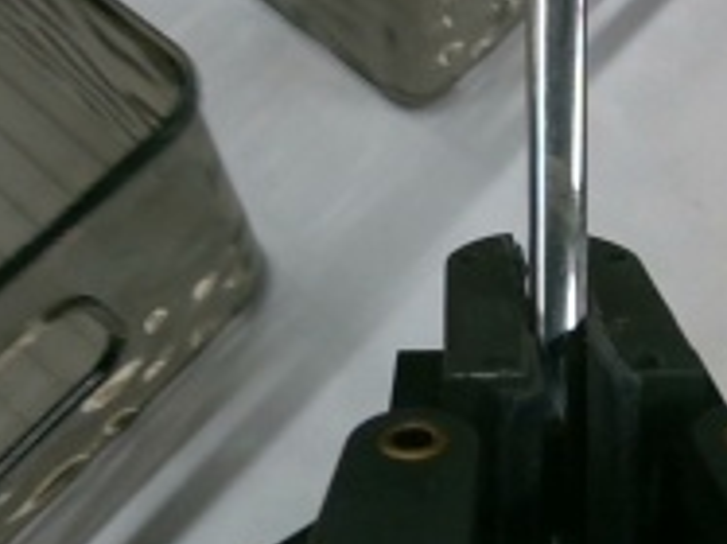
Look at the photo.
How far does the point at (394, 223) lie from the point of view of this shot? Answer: around 0.20 metres
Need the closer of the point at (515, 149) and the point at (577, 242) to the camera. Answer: the point at (577, 242)
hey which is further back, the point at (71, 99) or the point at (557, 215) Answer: the point at (71, 99)
